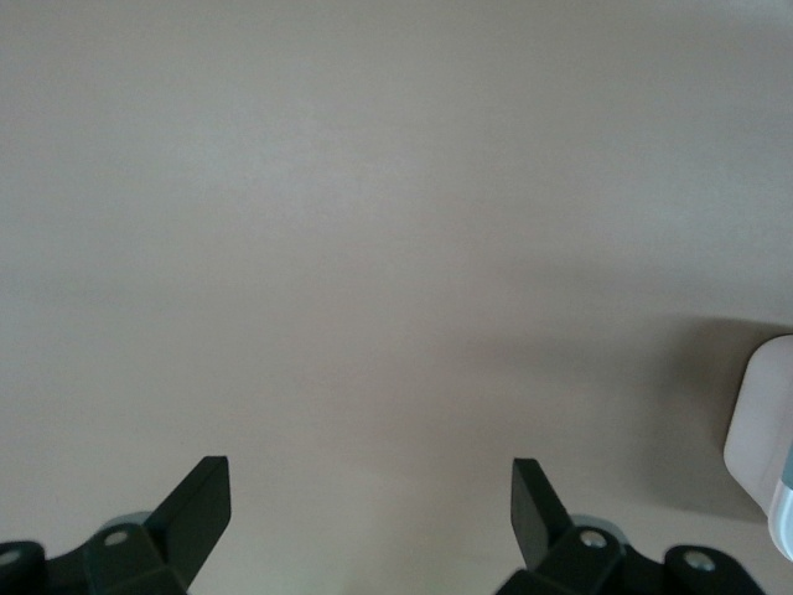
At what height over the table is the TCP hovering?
I'd estimate 44.7 cm.
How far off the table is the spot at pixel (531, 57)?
Its height is 0.0 cm.
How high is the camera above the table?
It's 59.6 cm up.
